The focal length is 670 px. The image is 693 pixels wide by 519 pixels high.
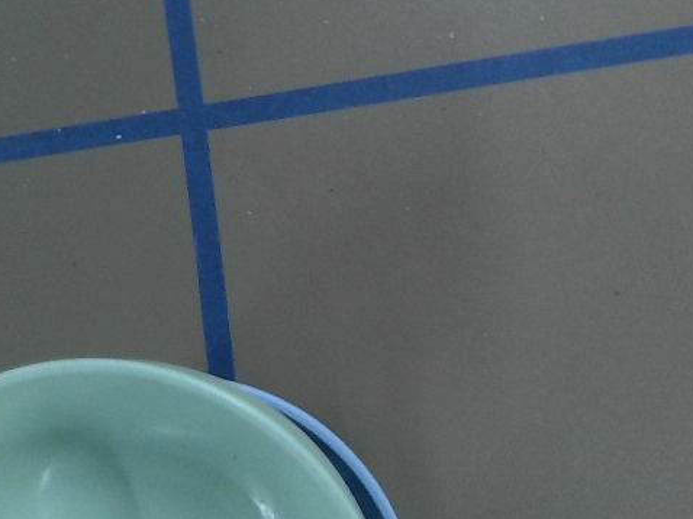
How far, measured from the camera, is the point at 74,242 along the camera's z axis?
0.822 feet

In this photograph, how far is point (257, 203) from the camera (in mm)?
247

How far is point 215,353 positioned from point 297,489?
7.5cm

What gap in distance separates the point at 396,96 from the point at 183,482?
0.151 metres

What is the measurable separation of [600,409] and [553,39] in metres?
0.132

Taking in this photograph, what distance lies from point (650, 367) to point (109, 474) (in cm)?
18.4

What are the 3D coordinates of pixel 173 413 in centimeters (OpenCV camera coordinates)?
(-4.9, 4.4, 18.6)

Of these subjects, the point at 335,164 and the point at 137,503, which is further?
the point at 335,164

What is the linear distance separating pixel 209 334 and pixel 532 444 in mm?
123

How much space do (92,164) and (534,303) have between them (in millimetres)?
171

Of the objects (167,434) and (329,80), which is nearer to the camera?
(167,434)

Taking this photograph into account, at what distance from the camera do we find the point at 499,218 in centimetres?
24.1

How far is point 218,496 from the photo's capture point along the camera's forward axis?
19.9cm

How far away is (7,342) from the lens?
25.0 cm

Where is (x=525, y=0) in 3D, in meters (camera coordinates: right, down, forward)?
(0.064, -0.092, 0.245)

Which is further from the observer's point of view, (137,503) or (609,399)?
(609,399)

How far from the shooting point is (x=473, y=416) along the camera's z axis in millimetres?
237

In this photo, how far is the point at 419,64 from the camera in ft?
0.807

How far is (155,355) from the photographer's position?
246 millimetres

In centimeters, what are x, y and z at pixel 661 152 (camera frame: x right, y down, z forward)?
(11.0, -3.7, 23.9)

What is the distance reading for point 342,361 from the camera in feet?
0.792
